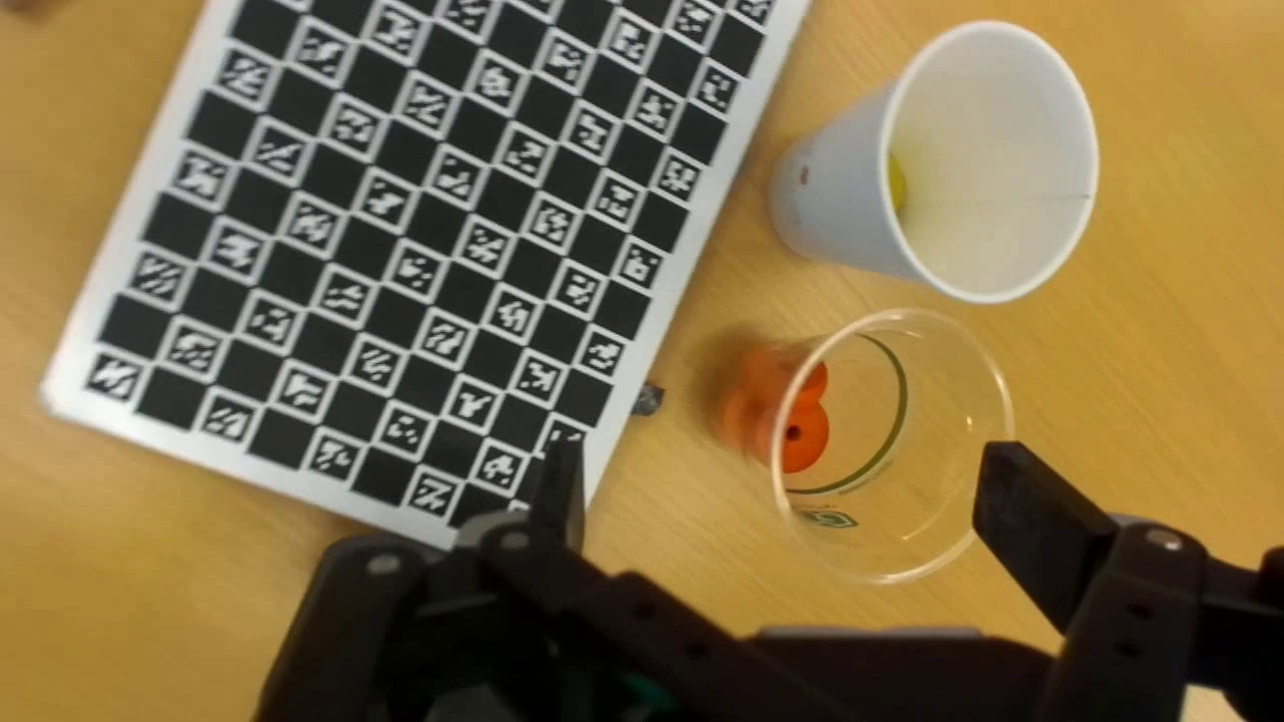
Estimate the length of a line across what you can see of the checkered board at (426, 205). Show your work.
Real size ≈ 19.9 cm
Opposite edges: (169, 94), (672, 311)
Apparent size = √((672 - 169)² + (311 - 94)²) = 548 px
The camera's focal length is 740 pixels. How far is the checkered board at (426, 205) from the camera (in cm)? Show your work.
Distance = focal length · real size / apparent size = 740 · 19.9 / 548 = 26.9 cm
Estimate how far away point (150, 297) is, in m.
0.265
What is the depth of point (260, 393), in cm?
27.7
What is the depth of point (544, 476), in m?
0.139
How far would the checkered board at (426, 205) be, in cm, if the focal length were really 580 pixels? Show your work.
Distance = focal length · real size / apparent size = 580 · 19.9 / 548 = 21.1 cm
